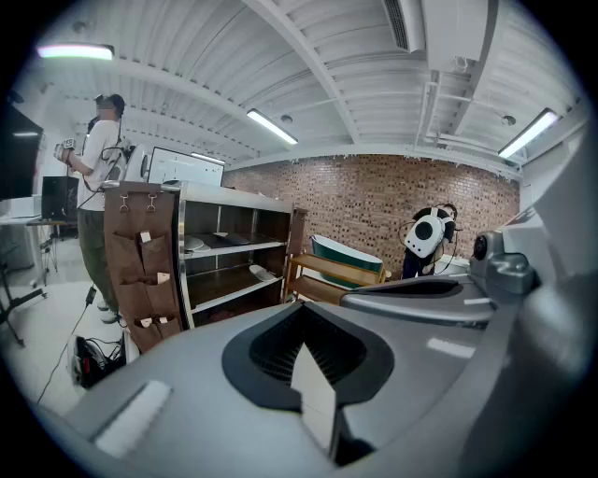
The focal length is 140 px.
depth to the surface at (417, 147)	190.0 centimetres
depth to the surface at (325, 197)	301.5 centimetres
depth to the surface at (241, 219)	119.3 centimetres
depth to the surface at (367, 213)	255.5 centimetres
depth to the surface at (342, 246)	263.4 centimetres
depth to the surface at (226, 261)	114.1 centimetres
